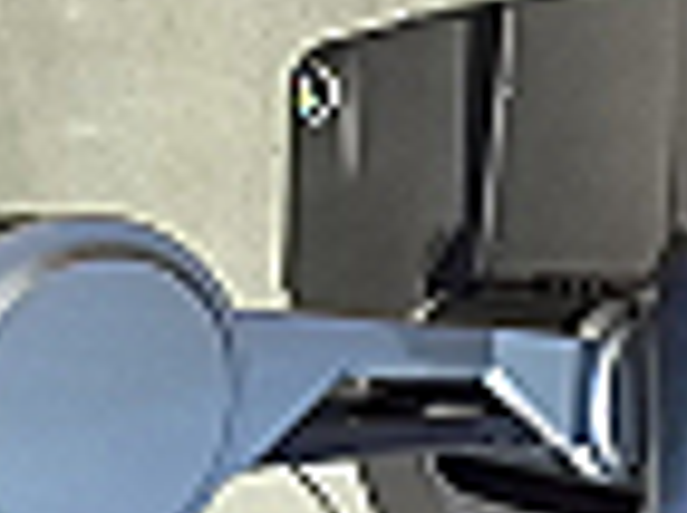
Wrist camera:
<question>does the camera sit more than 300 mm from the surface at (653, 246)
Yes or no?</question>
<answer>Yes</answer>
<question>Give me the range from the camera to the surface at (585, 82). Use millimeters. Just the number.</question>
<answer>689</answer>
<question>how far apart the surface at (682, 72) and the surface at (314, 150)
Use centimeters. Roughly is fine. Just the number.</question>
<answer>38</answer>
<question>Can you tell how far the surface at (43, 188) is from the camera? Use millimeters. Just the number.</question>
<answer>1822</answer>
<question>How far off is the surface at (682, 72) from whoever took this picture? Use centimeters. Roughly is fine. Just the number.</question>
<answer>58</answer>
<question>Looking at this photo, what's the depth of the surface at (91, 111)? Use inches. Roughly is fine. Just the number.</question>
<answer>65</answer>
